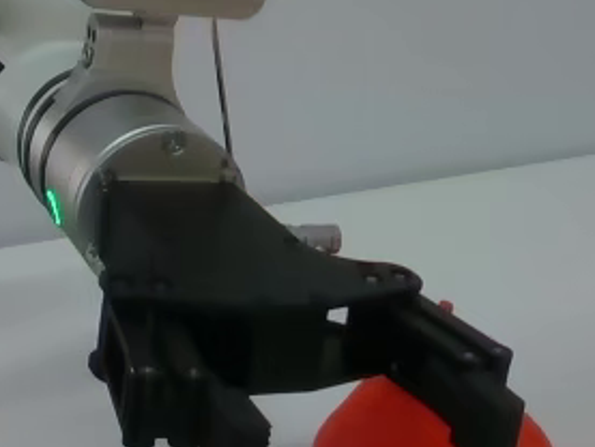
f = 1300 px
The point at (102, 183) lies at roughly 15.9 inches from the camera.
The point at (370, 325) lies at roughly 14.1 inches from the camera.
The point at (501, 286) lies at roughly 27.0 inches from the camera.
The point at (456, 29) lies at roughly 35.3 inches from the camera.
The point at (568, 56) lies at roughly 36.1 inches from the camera.
The point at (471, 441) lies at roughly 13.5 inches from the camera.
The depth of the point at (9, 359) is 25.7 inches.
The actual distance between the point at (568, 56) and the point at (471, 441) is close to 24.4 inches.
